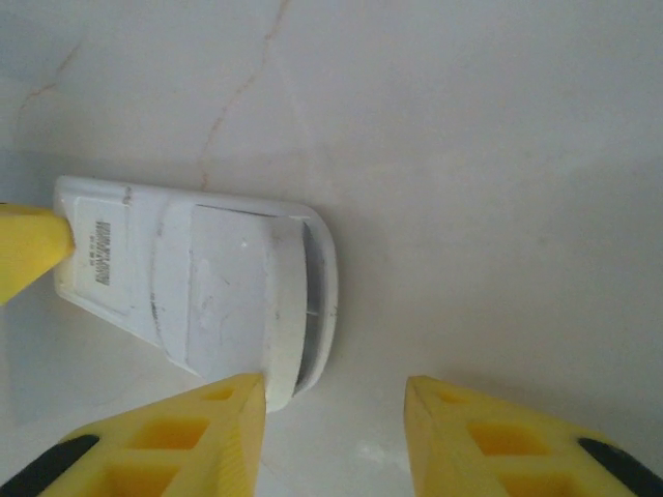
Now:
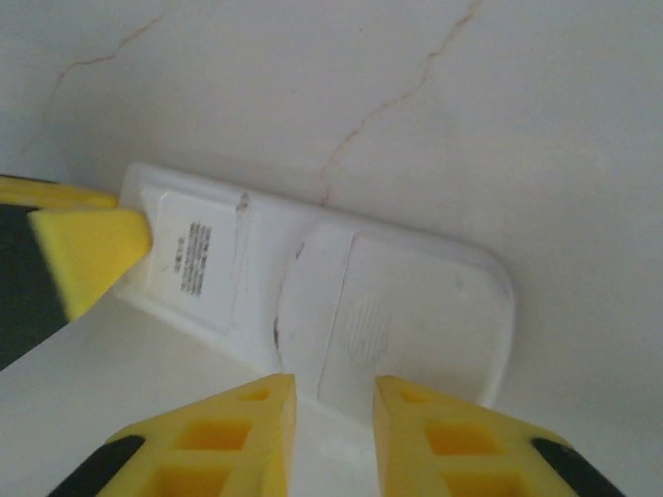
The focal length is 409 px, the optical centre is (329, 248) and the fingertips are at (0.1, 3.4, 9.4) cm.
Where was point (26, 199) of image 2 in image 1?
out of view
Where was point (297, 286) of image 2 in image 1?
[162, 262]
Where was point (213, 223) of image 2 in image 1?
[111, 218]
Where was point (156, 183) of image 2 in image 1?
[71, 191]
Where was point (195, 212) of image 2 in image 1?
[98, 211]
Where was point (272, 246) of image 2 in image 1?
[147, 231]
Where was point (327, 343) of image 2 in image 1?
[186, 310]
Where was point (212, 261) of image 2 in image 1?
[113, 252]
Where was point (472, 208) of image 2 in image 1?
[309, 170]
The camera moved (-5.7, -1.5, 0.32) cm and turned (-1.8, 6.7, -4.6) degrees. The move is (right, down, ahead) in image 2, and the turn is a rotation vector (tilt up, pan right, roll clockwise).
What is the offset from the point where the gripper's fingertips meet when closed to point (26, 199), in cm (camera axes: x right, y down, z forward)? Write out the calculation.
In image 1: out of view, so can't triangulate
Depth by eye ~ 13.0 cm
Right of the camera ~ -9.8 cm
Down from the camera ~ -1.6 cm
From the fingertips = (right, down, depth) - fingertips = (-9.8, -1.6, 13.0) - (0.1, 3.4, 9.4) = (-9.9, -5.0, 3.6) cm
Would closing now pinch that exact spot? no
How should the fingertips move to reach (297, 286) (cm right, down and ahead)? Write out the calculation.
In image 1: (162, 262)
Lens distortion: small
Without the rotation = (162, 262) rotated by (1.8, -6.7, 4.6) degrees = (103, 233)
Disparity in x = 103 - 297 = -194 px
Pixels from centre = 103 - 329 = -226 px
Depth = (focal length * move right - pixels from centre * move ahead) / disparity = (409 * (-5.7) - (-226) * 0.32) / (-194) = (-2331.3 - (-72.32)) / (-194) = -2258.98 / (-194) = 11.6 cm
Right of the camera = (x - centre x) * depth / focal length = (297 - 329) * 11.6 / 409 = -0.9 cm
Down from the camera = (y - centre y) * depth / focal length = (286 - 248) * 11.6 / 409 = 1.1 cm
From the fingertips = (right, down, depth) - fingertips = (-0.9, 1.1, 11.6) - (0.1, 3.4, 9.4) = (-1.0, -2.3, 2.2) cm
Would closing now pinch that exact spot? no
